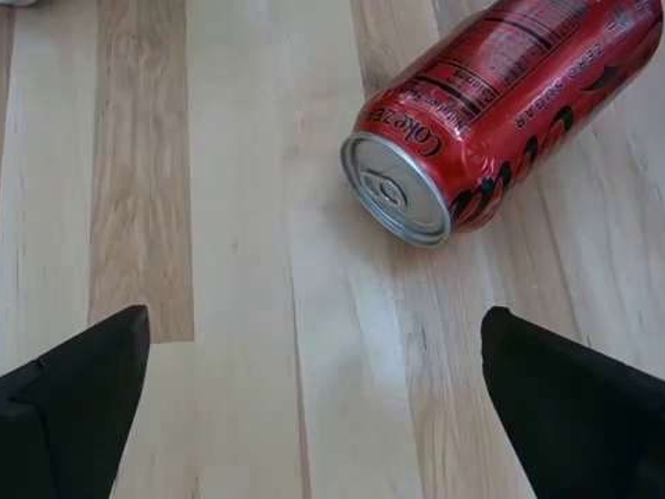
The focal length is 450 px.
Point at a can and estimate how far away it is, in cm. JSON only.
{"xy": [507, 88], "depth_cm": 14.9}
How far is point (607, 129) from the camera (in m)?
0.214
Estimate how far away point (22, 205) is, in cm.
20.6
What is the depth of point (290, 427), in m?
0.179
